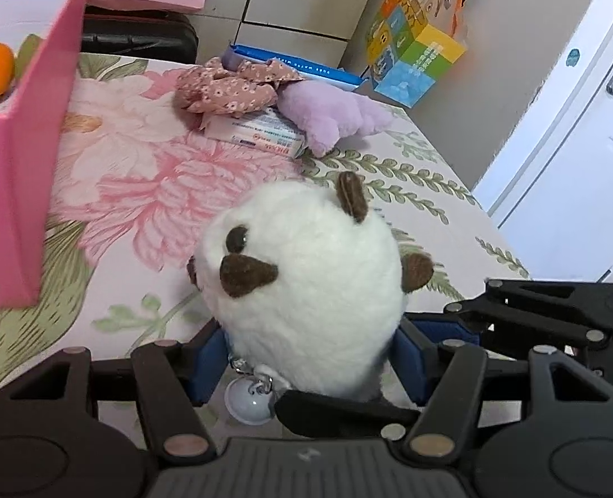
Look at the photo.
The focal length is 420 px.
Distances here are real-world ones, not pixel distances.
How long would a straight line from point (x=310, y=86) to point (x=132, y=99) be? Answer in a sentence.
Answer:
The segment joining point (x=310, y=86) and point (x=132, y=99) has a length of 0.150 meters.
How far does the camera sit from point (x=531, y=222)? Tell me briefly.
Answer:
The distance between the lens and point (x=531, y=222) is 0.893 meters.
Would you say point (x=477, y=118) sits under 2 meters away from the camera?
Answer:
yes
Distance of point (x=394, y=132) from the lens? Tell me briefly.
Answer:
The depth of point (x=394, y=132) is 0.450 meters.
